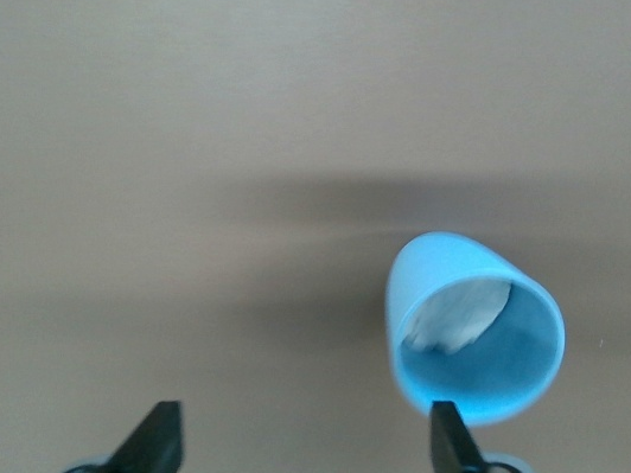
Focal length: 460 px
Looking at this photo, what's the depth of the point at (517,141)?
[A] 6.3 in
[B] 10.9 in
B
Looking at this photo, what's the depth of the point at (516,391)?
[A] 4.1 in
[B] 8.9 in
B
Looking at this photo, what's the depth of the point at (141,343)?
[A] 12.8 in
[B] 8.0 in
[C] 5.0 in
A
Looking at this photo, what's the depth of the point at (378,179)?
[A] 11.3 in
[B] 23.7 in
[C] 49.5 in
A
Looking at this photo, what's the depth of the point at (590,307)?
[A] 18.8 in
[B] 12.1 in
B
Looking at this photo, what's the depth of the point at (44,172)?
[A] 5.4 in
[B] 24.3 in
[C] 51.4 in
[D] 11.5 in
D
